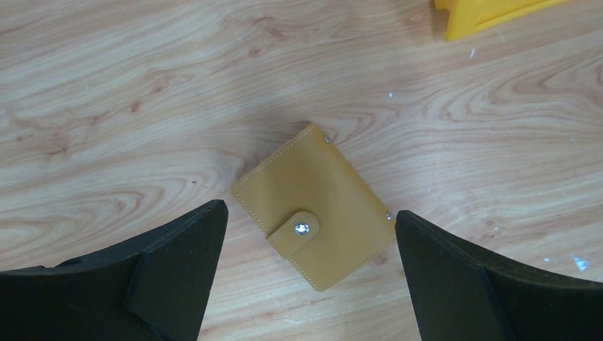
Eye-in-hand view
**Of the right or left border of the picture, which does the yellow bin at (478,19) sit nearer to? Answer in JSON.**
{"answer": "right"}

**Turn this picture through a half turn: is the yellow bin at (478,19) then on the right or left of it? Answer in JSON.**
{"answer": "left"}

